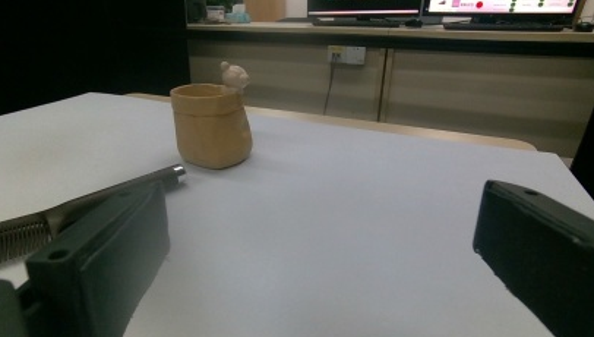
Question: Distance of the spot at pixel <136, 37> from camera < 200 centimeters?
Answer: yes

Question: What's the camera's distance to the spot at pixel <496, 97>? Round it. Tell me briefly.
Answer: The spot at pixel <496, 97> has a depth from the camera of 1.29 meters.

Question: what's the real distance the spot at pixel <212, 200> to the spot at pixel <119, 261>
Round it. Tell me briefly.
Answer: The spot at pixel <212, 200> and the spot at pixel <119, 261> are 0.23 meters apart.

